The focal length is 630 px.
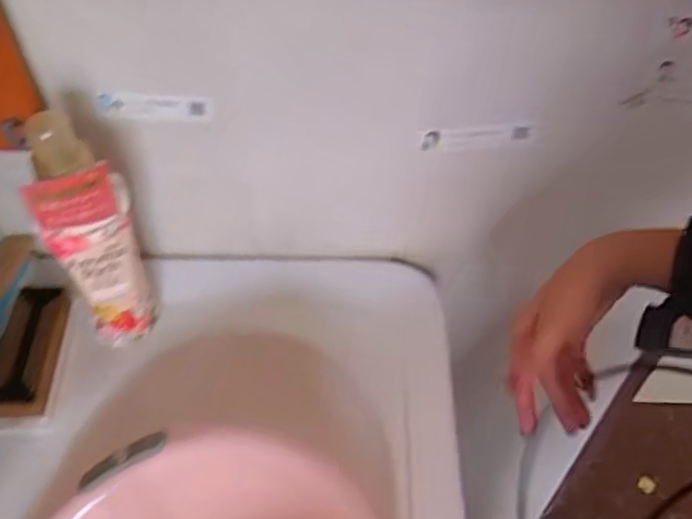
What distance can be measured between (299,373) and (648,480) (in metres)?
1.039

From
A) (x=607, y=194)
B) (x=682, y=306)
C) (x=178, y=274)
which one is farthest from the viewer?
(x=178, y=274)

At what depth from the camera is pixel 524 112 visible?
0.552 metres

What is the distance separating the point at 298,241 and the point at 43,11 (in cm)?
31.9

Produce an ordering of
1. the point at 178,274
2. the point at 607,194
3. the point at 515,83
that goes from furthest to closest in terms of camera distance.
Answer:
the point at 178,274
the point at 607,194
the point at 515,83

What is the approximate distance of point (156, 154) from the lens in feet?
1.954

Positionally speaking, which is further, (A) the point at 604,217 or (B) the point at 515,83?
(A) the point at 604,217

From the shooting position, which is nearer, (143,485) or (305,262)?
(143,485)

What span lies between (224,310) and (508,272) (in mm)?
307

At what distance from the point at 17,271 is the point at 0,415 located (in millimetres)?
156

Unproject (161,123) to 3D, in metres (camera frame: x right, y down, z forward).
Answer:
(-0.167, -0.122, 0.566)

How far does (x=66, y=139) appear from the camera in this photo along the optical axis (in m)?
0.472

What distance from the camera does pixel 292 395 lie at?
0.645m

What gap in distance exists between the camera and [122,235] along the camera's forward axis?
1.761ft

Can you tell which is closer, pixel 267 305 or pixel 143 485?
pixel 143 485

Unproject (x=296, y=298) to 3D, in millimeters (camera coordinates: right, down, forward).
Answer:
(-54, 41, 673)

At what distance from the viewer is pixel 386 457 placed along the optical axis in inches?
24.77

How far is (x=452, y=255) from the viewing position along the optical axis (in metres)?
0.686

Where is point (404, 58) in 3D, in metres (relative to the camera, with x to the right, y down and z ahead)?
(0.047, -0.161, 0.514)

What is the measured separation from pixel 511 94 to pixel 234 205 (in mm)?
286

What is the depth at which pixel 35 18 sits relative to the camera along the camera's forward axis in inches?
19.37

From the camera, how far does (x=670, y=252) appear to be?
453 millimetres

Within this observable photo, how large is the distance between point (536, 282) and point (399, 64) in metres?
0.303
